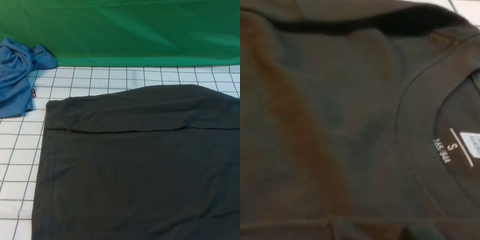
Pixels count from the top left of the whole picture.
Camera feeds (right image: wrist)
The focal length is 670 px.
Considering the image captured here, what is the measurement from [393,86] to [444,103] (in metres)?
0.031

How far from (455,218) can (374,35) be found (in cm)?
16.0

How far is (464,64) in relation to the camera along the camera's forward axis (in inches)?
18.01

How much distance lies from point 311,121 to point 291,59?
0.059m

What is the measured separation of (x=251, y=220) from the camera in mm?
299

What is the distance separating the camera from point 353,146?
0.359 m

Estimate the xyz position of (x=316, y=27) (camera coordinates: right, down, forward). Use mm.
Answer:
(-28, -61, 446)

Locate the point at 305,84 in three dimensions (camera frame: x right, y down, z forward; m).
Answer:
(-0.031, -0.021, 0.387)

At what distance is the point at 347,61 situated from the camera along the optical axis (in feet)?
1.392

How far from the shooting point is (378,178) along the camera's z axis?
346mm

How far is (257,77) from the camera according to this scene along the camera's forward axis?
38.5cm

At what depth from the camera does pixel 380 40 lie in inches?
17.80

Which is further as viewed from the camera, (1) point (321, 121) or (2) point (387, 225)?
(1) point (321, 121)

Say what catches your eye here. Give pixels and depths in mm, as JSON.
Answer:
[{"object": "white neck label", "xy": [479, 145], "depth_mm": 392}]

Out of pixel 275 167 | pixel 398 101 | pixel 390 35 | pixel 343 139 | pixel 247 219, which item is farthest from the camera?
pixel 390 35

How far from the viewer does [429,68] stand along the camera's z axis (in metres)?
0.443

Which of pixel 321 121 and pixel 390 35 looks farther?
pixel 390 35

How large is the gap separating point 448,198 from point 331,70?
0.111m
